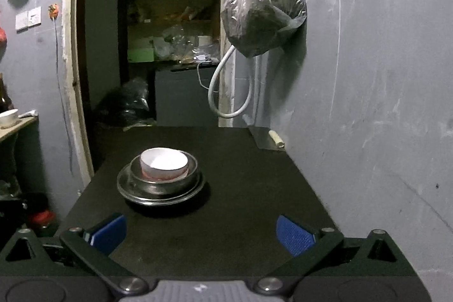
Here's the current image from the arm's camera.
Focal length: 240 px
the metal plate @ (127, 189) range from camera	406 mm
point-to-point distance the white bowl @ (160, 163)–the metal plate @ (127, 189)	77 mm
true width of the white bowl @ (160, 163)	82 mm
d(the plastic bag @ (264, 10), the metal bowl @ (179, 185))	418 mm
